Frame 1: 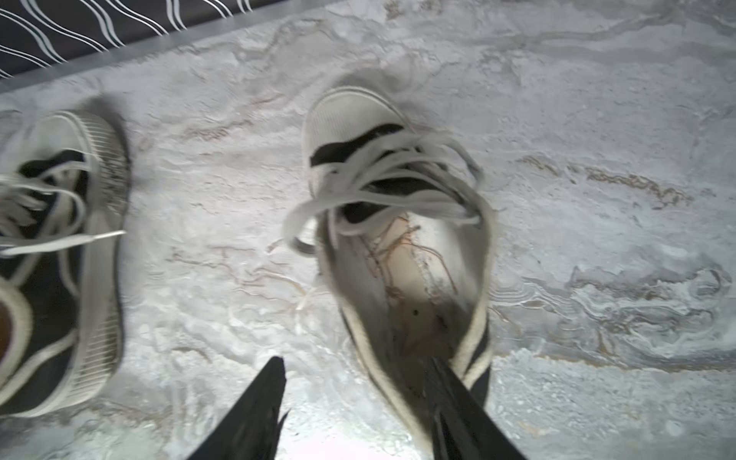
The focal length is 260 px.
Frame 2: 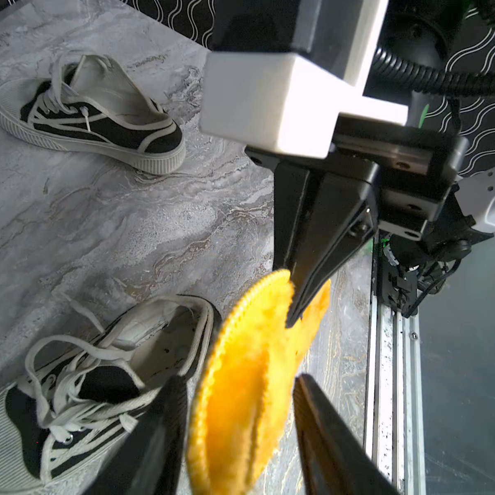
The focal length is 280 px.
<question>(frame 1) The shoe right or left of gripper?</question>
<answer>left</answer>
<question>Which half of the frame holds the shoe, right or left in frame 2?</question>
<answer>left</answer>
